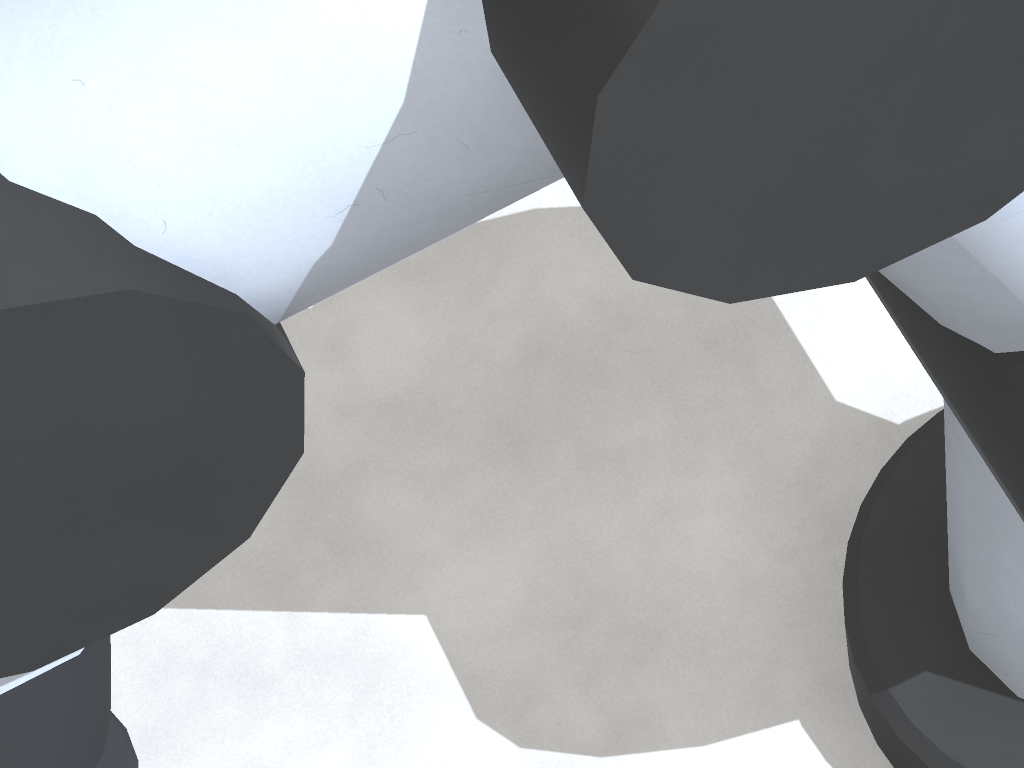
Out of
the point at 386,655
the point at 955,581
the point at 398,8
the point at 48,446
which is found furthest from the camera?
the point at 386,655

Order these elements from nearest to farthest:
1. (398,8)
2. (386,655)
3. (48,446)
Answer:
(398,8) < (48,446) < (386,655)

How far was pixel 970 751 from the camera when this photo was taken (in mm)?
673

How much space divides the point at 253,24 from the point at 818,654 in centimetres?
38.1

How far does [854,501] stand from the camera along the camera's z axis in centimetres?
75.0

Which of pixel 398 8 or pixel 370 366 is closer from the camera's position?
pixel 398 8

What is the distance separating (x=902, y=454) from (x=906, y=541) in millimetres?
26

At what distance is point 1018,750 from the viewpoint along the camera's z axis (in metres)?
0.67

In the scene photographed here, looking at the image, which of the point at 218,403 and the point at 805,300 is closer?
the point at 218,403

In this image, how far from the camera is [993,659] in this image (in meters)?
0.68

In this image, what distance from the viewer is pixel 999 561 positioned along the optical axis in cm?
62.6

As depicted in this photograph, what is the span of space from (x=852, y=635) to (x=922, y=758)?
3.7 cm

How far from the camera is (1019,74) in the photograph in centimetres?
38.8

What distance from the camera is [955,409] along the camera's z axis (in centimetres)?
54.5

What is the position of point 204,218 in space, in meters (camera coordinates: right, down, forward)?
(-0.044, -0.024, 0.402)

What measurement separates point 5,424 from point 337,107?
0.228ft

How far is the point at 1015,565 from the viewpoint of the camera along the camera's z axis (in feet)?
2.03

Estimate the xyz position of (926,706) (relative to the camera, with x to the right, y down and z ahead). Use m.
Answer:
(0.101, 0.079, 0.680)

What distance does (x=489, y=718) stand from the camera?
2.409ft

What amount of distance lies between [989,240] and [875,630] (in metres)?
0.25

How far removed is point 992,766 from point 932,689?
2.5 cm

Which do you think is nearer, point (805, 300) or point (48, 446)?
point (48, 446)

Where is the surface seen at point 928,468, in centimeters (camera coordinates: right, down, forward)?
(10.7, 2.2, 71.3)
